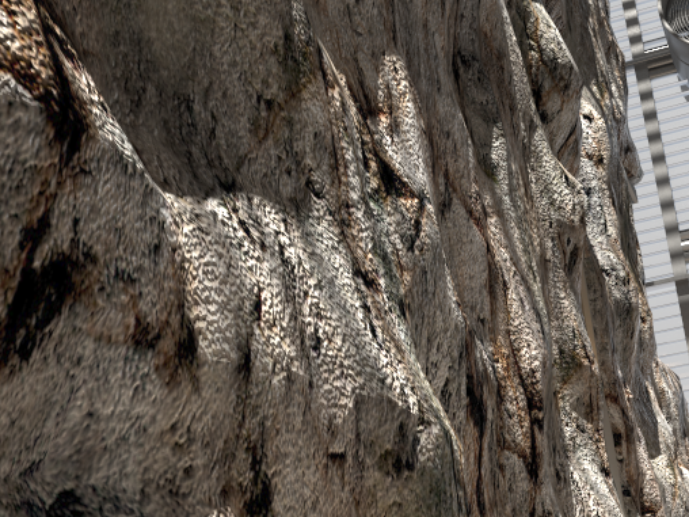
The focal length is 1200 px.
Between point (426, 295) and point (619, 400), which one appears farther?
point (619, 400)

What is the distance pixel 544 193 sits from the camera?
779 cm

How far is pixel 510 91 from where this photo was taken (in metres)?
7.71

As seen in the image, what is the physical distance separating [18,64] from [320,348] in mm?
1345

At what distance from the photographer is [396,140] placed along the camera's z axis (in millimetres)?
4964

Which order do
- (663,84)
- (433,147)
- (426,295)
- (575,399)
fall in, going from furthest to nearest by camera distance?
(663,84) → (575,399) → (433,147) → (426,295)

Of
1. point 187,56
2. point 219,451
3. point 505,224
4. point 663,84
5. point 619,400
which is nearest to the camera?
point 219,451

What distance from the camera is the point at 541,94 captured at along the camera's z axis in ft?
29.3

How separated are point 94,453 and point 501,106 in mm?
5305

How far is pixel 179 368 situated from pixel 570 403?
4998 mm

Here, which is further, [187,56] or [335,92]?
[335,92]

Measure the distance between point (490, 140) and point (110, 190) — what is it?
181 inches

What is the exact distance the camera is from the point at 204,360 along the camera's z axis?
112 inches

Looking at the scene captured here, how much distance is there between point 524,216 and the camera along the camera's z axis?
7127mm

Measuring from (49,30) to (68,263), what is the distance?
1.62ft

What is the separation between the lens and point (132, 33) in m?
3.27

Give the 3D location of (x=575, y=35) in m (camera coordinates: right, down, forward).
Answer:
(2.34, -2.25, 12.21)

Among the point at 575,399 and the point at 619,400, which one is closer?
the point at 575,399

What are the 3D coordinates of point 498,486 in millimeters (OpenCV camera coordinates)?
(714, 1058, 5502)

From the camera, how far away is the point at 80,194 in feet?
8.01

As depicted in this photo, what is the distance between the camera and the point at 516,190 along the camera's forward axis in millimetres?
7077

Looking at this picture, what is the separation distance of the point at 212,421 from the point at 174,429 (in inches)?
4.7

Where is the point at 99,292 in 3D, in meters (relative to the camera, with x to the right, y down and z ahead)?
(-0.49, 0.07, 2.50)
